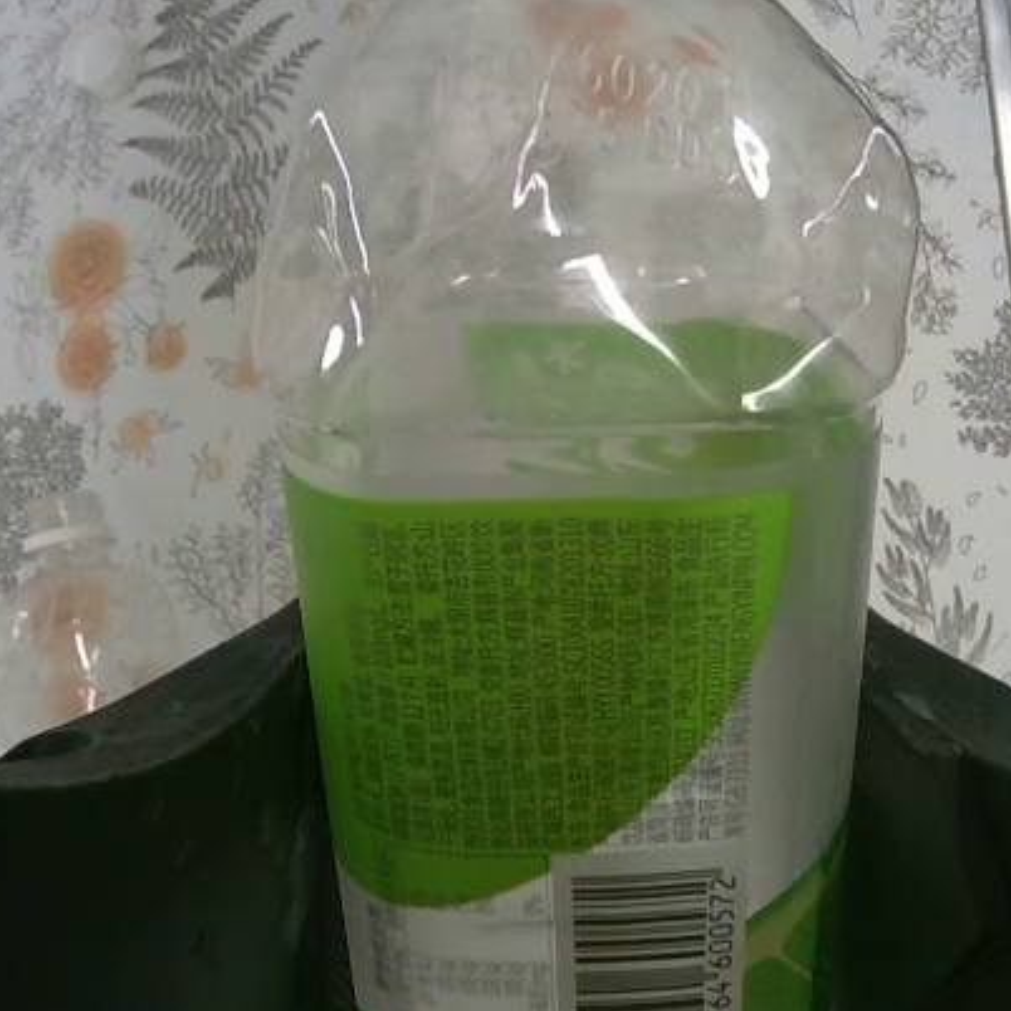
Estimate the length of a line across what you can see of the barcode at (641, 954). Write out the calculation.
Physical size ≈ 1.5 cm
Endpoints: (572, 954), (735, 954)
Apparent size = 735 − 572 = 163 px
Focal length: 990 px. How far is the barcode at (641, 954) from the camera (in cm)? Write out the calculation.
Depth = focal length × physical size / apparent size = 990 × 1.5 / 163 = 9.1 cm
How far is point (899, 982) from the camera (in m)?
0.080
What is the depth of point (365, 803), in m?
0.086
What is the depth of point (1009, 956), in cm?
6.1
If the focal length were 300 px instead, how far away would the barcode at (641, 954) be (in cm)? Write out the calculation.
Depth = focal length × physical size / apparent size = 300 × 1.5 / 163 = 2.8 cm
